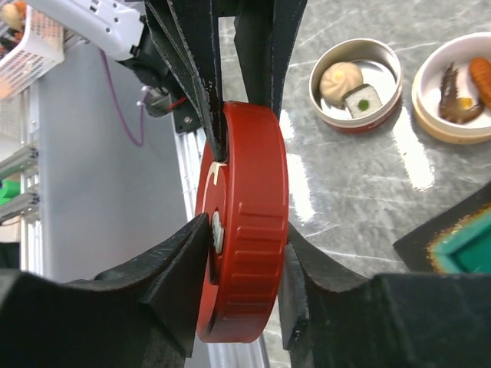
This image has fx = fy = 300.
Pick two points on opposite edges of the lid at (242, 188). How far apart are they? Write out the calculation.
True span ≈ 9.8 cm
Opposite edges: (242, 103), (242, 342)
Span in pixels = 342 - 103 = 239 px
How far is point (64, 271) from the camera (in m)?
0.641
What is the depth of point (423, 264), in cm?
34.3
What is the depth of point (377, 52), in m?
0.391
